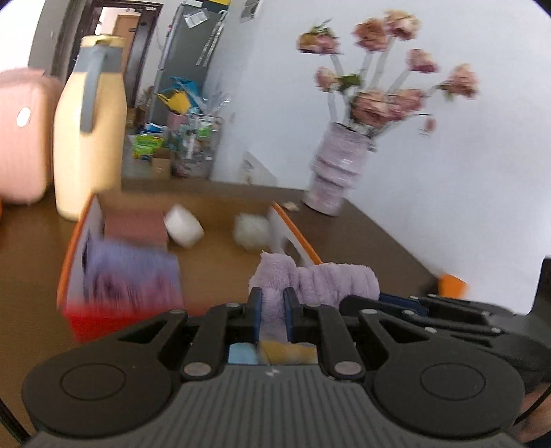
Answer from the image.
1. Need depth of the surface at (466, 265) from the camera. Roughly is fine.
about 544 millimeters
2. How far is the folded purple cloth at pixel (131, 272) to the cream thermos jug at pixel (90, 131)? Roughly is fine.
about 219 millimeters
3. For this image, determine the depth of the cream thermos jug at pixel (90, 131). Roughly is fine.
about 287 millimeters
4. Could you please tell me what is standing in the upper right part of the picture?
Pink flowers on stems
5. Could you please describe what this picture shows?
A black gripper holds a pale lilac, crumpled soft item in front of an open box of assorted things, with pink flowers to the right and a bright window behind.
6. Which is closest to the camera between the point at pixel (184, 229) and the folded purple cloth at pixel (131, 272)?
the folded purple cloth
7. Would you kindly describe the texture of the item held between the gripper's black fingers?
Soft and crumpled
